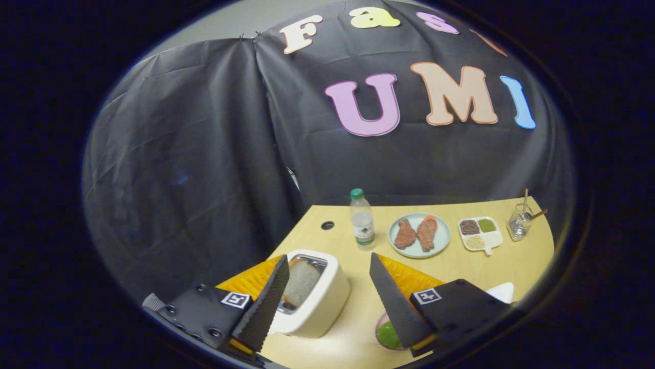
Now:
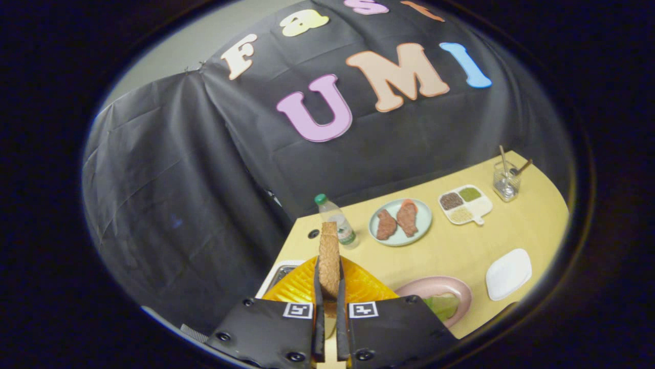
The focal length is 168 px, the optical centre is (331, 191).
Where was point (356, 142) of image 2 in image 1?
[394, 146]
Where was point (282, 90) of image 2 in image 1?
[335, 76]
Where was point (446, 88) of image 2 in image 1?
[495, 119]
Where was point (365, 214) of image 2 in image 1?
[385, 219]
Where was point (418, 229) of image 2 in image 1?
[435, 246]
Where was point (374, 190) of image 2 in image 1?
[396, 197]
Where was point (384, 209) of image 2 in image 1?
[406, 219]
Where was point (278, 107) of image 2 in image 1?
[327, 91]
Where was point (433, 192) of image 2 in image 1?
[454, 215]
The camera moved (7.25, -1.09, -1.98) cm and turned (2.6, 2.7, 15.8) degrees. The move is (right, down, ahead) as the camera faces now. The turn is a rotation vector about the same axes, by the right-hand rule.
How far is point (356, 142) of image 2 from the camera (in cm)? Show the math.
In image 1: (394, 146)
Lens distortion: too large to triangulate
Depth by eye ≈ 70.6 cm
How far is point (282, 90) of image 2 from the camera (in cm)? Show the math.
In image 1: (335, 76)
Lens distortion: too large to triangulate
Depth by eye ≈ 62.6 cm
